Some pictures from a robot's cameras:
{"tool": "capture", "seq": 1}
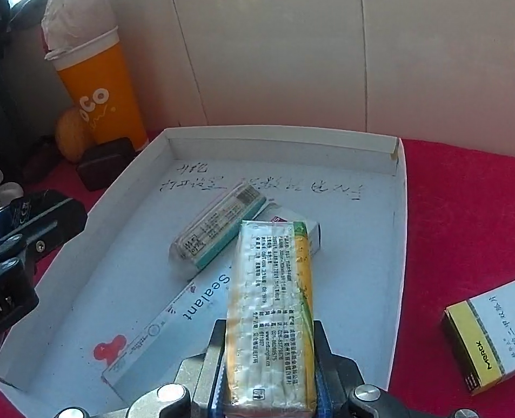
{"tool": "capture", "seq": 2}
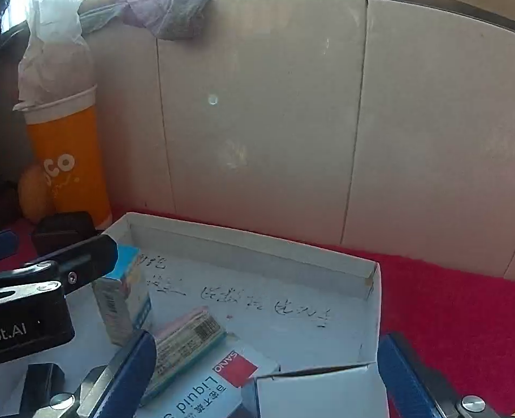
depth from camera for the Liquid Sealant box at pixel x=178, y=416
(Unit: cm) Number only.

15.7

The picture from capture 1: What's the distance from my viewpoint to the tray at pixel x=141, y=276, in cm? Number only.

25.9

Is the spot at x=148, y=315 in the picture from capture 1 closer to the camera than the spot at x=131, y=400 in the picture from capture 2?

no

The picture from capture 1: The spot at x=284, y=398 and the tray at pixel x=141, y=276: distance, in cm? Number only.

20.8

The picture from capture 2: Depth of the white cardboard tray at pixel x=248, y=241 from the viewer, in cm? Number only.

29.6

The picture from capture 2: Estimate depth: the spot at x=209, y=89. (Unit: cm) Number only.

30.9

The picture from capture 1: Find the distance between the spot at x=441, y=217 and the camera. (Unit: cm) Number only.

25.3

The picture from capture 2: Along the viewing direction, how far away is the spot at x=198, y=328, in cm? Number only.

19.4

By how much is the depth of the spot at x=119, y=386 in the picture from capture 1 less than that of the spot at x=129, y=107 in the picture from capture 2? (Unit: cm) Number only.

18.0

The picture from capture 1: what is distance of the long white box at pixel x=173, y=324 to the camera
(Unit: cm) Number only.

18.8

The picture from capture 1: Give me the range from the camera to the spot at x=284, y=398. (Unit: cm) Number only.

7.9

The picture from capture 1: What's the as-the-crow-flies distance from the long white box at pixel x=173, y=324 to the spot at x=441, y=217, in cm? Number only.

22.7

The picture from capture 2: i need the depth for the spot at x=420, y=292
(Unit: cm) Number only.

28.1

